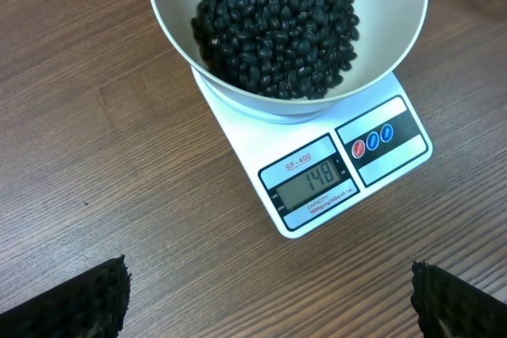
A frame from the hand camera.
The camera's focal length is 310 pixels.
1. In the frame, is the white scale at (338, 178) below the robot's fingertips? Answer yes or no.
no
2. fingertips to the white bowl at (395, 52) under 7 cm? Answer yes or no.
no
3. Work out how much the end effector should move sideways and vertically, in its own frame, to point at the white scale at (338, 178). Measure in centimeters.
right: 4.9, down: 4.4
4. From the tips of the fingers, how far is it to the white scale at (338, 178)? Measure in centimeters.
16.4
